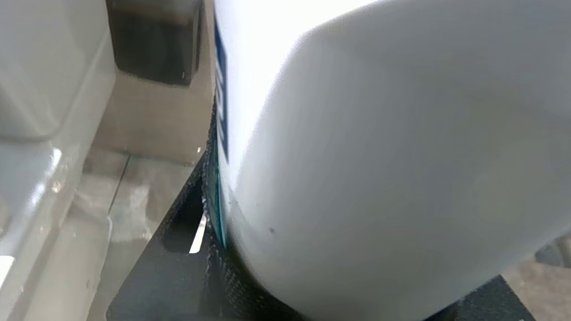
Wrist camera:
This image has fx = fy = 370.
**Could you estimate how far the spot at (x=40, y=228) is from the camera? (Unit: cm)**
28.4

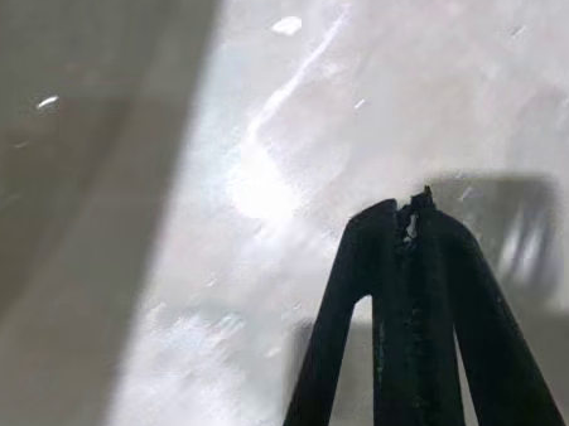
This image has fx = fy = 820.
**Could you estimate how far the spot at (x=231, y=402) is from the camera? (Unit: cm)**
28.4

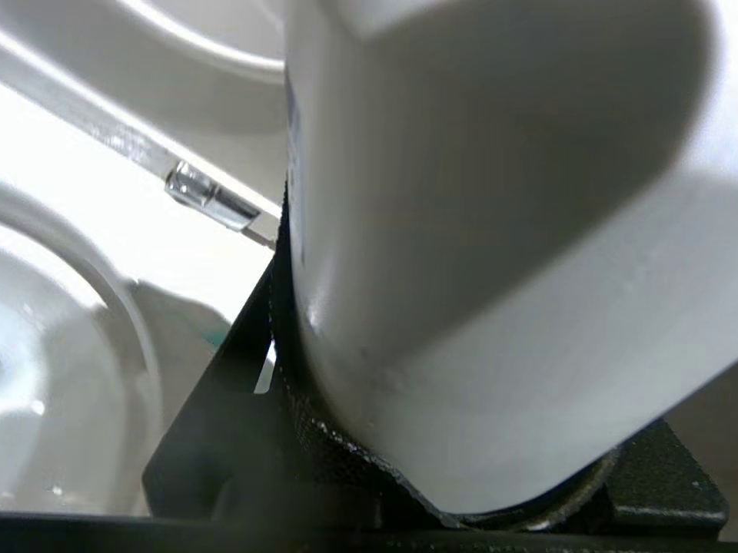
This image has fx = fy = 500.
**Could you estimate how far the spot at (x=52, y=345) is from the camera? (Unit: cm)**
33.7

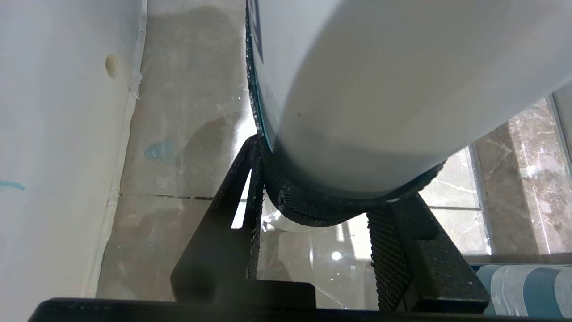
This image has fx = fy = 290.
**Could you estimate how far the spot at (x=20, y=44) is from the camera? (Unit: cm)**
15.3

